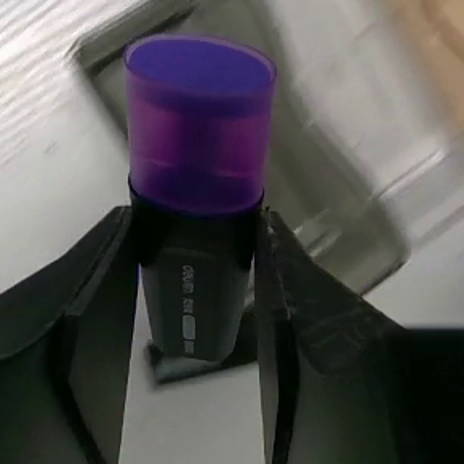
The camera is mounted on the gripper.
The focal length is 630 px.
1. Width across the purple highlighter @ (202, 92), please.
about 1.1 inches
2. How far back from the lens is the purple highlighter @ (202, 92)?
about 4.5 inches
